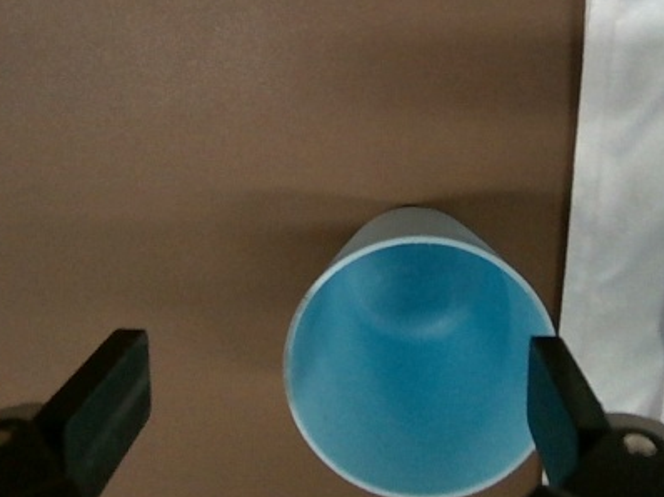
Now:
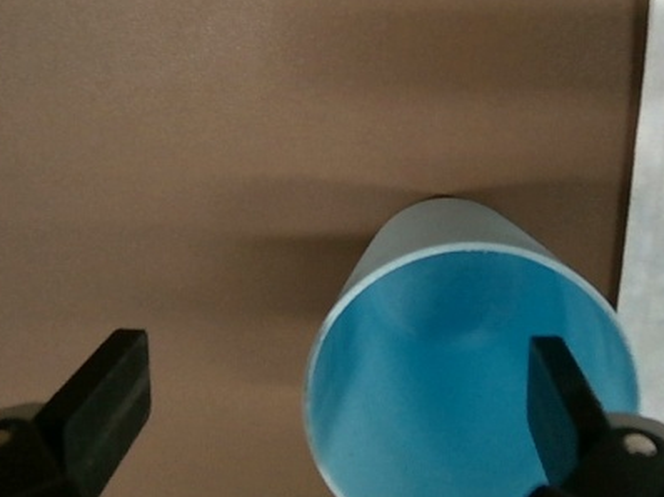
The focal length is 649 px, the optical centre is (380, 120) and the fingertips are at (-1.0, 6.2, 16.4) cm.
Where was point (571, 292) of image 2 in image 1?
[511, 285]
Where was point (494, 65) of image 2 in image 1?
[453, 91]
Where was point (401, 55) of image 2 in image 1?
[373, 83]
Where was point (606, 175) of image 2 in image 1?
[549, 187]
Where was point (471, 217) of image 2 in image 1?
[432, 223]
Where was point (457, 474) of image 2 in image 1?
[417, 438]
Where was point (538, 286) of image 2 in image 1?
[486, 279]
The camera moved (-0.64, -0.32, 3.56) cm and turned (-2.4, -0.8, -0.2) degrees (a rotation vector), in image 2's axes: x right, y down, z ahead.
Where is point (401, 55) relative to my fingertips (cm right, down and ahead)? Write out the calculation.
In image 1: (373, 83)
Lens distortion: small
With the camera's turn undone = (373, 83) rotated by (2.4, 0.8, 0.2) degrees = (382, 56)
Disparity in x = 382 - 401 = -19 px
Pixels from centre = 382 - 380 = 2 px
Depth = (focal length * move right - pixels from centre * move ahead) / disparity = (649 * (-0.64) - 2 * 3.56) / (-19) = (-415.36 - 7.12) / (-19) = -422.48 / (-19) = 22.2 cm
Right of the camera = (x - centre x) * depth / focal length = (401 - 380) * 22.2 / 649 = 0.7 cm
Down from the camera = (y - centre y) * depth / focal length = (55 - 120) * 22.2 / 649 = -2.2 cm
From the fingertips = (right, down, depth) - fingertips = (0.7, -2.2, 22.2) - (-1.0, 6.2, 16.4) = (1.7, -8.4, 5.8) cm
Between the fingers? no
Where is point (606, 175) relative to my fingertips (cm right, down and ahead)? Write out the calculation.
In image 1: (549, 187)
Lens distortion: small
With the camera's turn undone = (549, 187) rotated by (2.4, 0.8, 0.2) degrees = (558, 160)
Disparity in x = 558 - 606 = -48 px
Pixels from centre = 558 - 380 = 178 px
Depth = (focal length * move right - pixels from centre * move ahead) / disparity = (649 * (-0.64) - 178 * 3.56) / (-48) = (-415.36 - 633.68) / (-48) = -1049.04 / (-48) = 21.9 cm
Right of the camera = (x - centre x) * depth / focal length = (606 - 380) * 21.9 / 649 = 7.6 cm
Down from the camera = (y - centre y) * depth / focal length = (175 - 120) * 21.9 / 649 = 1.9 cm
From the fingertips = (right, down, depth) - fingertips = (7.6, 1.9, 21.9) - (-1.0, 6.2, 16.4) = (8.6, -4.3, 5.5) cm
Between the fingers? no
